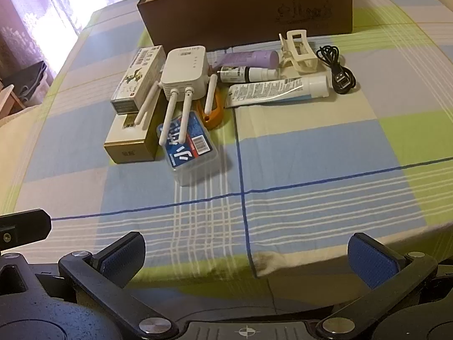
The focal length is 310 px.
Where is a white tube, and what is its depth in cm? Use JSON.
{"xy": [281, 88], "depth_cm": 39.7}
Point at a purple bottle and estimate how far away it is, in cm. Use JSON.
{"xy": [252, 59], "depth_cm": 43.4}
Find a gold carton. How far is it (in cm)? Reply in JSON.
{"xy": [132, 141], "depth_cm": 36.0}
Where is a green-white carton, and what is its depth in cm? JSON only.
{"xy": [136, 76], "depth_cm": 39.7}
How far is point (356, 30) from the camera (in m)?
0.479
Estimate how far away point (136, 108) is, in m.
0.379
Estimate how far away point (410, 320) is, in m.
0.055
